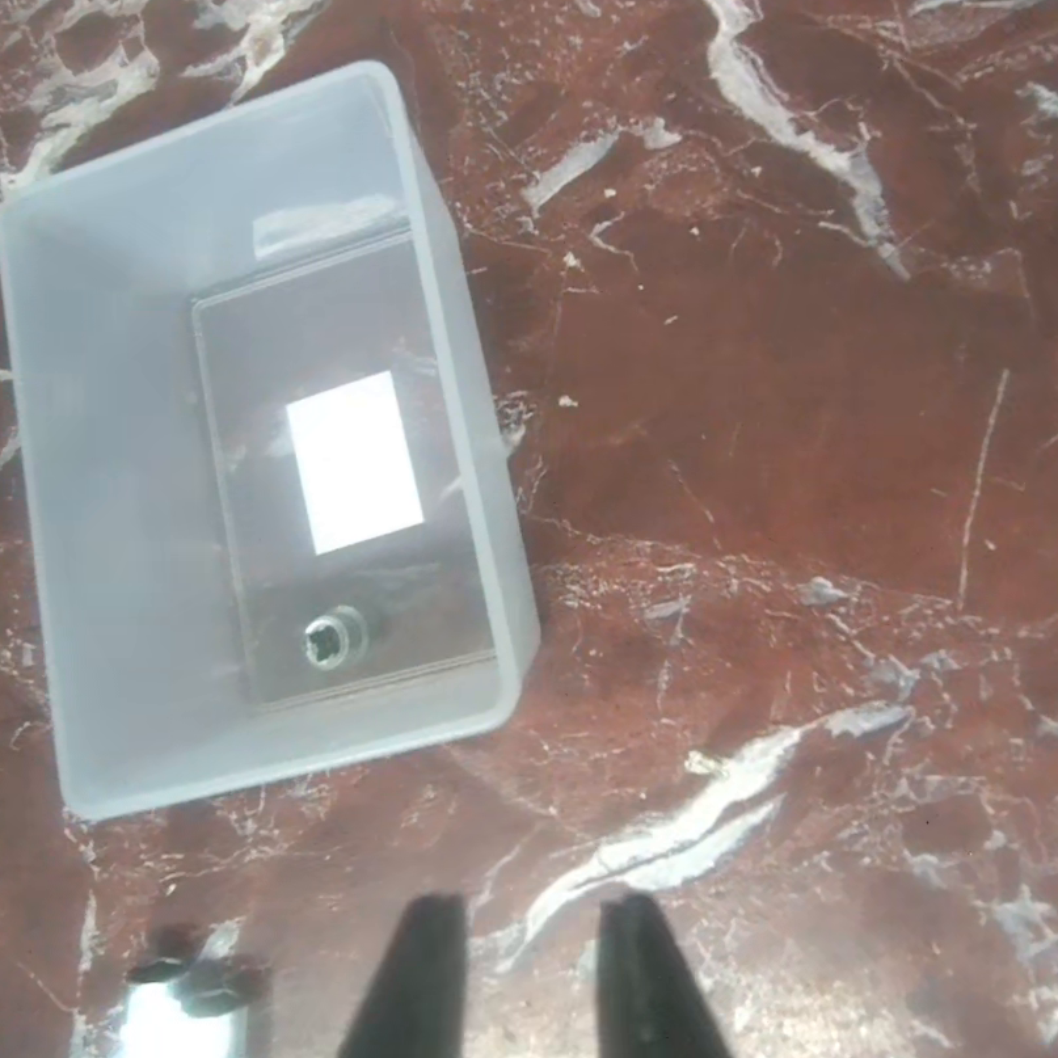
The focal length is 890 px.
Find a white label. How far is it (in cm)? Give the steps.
Location: (352, 438)
Edges: (337, 387), (369, 538)
Apparent size = sqrt((369 - 337)^2 + (538 - 387)^2) = 154 px
Real size ≈ 4.5 cm
Depth = focal length * real size / apparent size = 890 * 4.5 / 154 = 26.0 cm
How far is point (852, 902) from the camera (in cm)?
23.0
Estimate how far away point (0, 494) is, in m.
0.299
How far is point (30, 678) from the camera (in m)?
0.288
